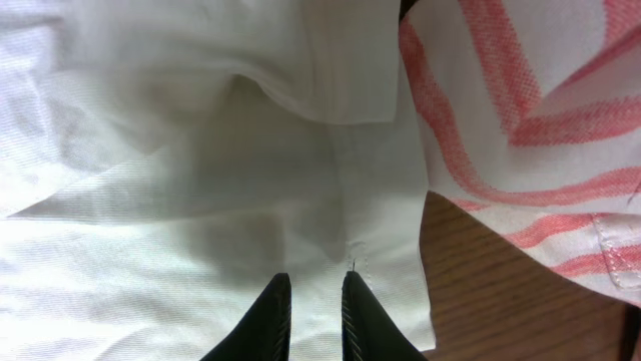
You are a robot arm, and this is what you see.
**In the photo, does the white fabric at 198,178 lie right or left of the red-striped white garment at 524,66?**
left

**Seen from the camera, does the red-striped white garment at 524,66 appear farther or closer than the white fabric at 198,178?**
closer

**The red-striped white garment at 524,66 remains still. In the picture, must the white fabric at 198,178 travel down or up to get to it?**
up

